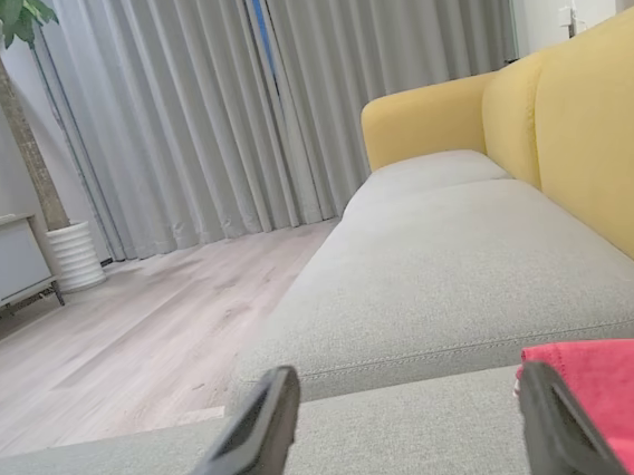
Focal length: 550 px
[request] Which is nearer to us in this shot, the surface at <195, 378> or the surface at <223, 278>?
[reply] The surface at <195, 378>.
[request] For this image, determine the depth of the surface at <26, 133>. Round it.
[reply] Roughly 3.4m.
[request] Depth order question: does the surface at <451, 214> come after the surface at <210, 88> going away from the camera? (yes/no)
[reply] No.
